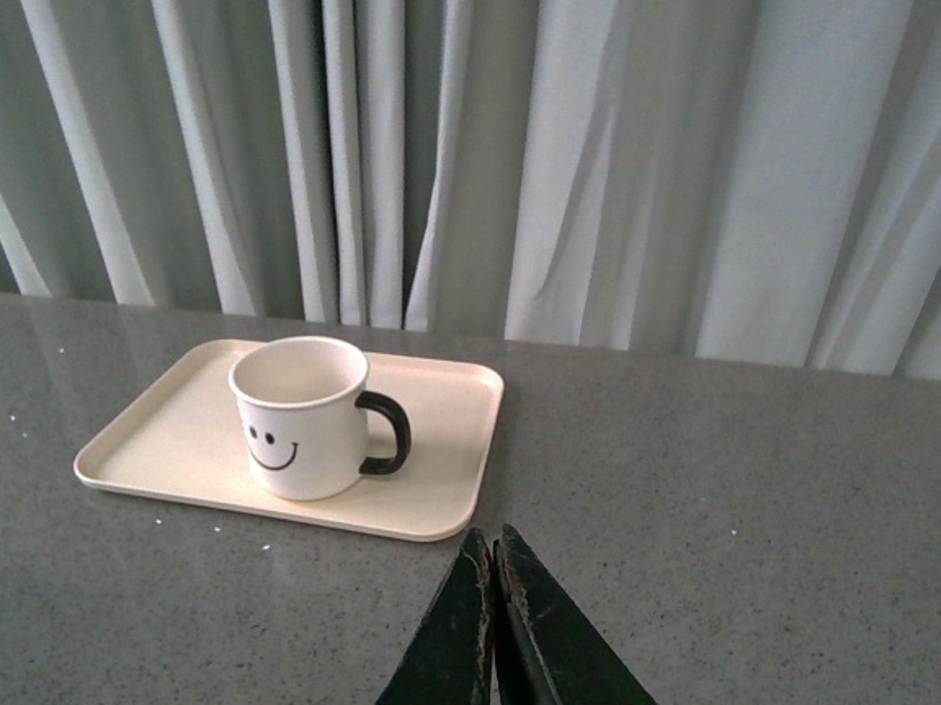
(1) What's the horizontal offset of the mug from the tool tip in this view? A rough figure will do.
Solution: 5in left.
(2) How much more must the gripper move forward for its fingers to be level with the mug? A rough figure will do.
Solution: 14in.
